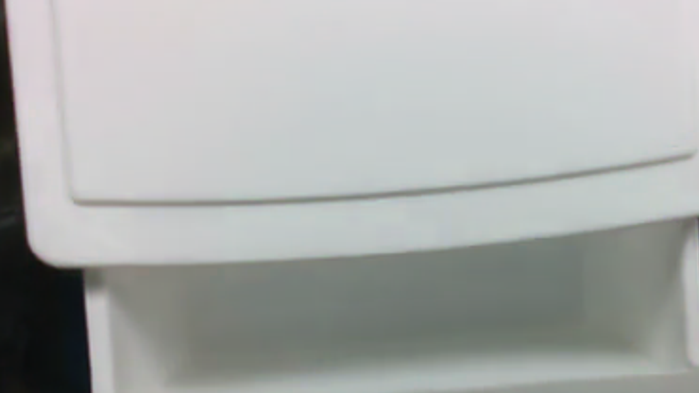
Along the viewing direction, how far away is pixel <161, 214>?
180 mm

What's the z-distance of pixel <8, 212> from the camera?
392 mm

Give the depth of pixel <204, 80> relative to the camera.
181 mm

Estimate depth: pixel <596, 138>.
182 mm

How far back from the lens is pixel <560, 146>?
182 mm

How far off is pixel <596, 138> from pixel <439, 210>?
38 mm

